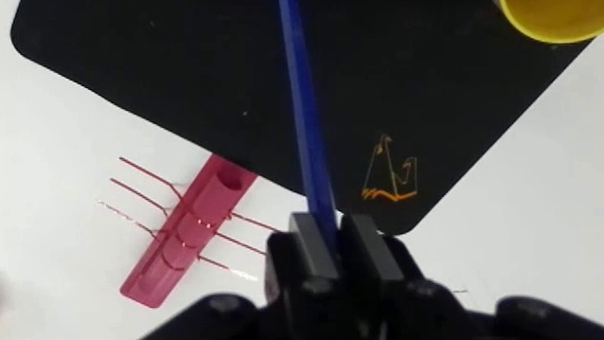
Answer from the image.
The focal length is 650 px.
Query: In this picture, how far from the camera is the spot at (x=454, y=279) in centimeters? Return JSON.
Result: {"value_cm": 62.0}
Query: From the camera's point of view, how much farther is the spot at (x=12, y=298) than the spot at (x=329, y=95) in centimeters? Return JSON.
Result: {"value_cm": 11.3}
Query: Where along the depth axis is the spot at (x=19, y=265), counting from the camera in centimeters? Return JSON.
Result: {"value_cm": 59.3}
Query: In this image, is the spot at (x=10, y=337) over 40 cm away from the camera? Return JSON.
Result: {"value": true}
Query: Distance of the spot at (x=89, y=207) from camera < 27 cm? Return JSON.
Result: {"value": false}
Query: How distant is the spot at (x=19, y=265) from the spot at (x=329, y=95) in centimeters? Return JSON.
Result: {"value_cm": 34.0}
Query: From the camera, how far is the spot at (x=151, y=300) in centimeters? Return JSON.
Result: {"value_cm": 61.3}
